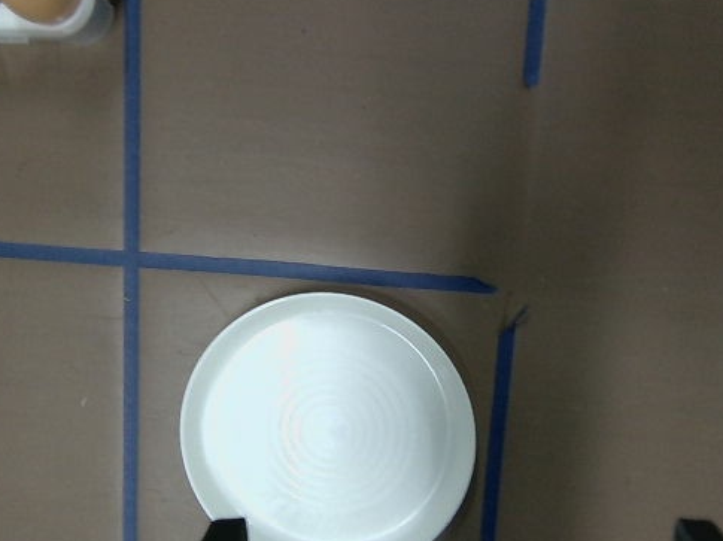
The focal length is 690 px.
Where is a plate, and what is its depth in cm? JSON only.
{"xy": [327, 422], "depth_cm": 44.0}
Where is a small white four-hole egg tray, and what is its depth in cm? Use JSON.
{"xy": [91, 20], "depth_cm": 38.5}
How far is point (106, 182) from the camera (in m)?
0.425
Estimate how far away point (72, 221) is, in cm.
42.9
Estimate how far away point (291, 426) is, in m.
0.441
